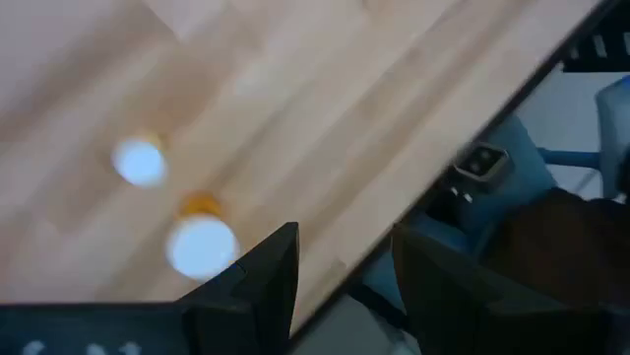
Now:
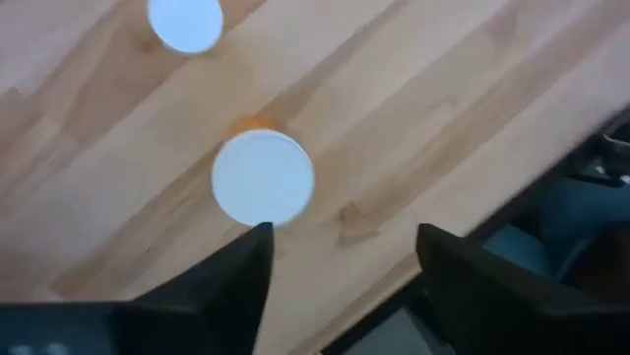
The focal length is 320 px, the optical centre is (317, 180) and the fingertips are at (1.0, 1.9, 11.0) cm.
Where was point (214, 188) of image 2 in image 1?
[170, 254]
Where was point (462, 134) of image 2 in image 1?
[352, 181]
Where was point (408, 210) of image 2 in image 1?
[323, 237]
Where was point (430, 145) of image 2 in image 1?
[329, 194]
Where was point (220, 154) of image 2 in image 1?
[172, 228]
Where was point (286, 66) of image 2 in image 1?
[215, 156]
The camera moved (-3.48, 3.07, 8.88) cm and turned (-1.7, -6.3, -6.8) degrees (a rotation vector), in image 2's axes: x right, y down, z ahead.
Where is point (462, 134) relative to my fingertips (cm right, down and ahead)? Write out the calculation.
Match in image 1: (352, 181)
Lens distortion: small
Corrected for the turn = (352, 181) rotated by (1.7, 6.3, 6.8) degrees = (388, 178)
Shift in x = 388 - 462 = -74 px
Pixels from centre = 388 - 317 = 71 px
Depth = (focal length · move right - pixels from centre · move ahead) / shift = (320 · (-3.48) - 71 · 8.88) / (-74) = (-1113.6 - 630.48) / (-74) = -1744.08 / (-74) = 23.6 cm
Right of the camera = (x - centre x) · depth / focal length = (462 - 317) · 23.6 / 320 = 10.7 cm
Down from the camera = (y - centre y) · depth / focal length = (134 - 180) · 23.6 / 320 = -3.4 cm
Offset = (right, down, depth) - fingertips = (10.7, -3.4, 23.6) - (1.0, 1.9, 11.0) = (9.7, -5.3, 12.6) cm
Is that point where the fingertips would close? no
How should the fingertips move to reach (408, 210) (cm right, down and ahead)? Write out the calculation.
Match in image 1: (323, 237)
Lens distortion: small
Corrected for the turn = (323, 237) rotated by (1.7, 6.3, 6.8) degrees = (352, 230)
Shift in x = 352 - 408 = -56 px
Pixels from centre = 352 - 317 = 35 px
Depth = (focal length · move right - pixels from centre · move ahead) / shift = (320 · (-3.48) - 35 · 8.88) / (-56) = (-1113.6 - 310.8) / (-56) = -1424.4 / (-56) = 25.4 cm
Right of the camera = (x - centre x) · depth / focal length = (408 - 317) · 25.4 / 320 = 7.2 cm
Down from the camera = (y - centre y) · depth / focal length = (210 - 180) · 25.4 / 320 = 2.4 cm
Offset = (right, down, depth) - fingertips = (7.2, 2.4, 25.4) - (1.0, 1.9, 11.0) = (6.2, 0.5, 14.4) cm
Is that point where the fingertips would close? no
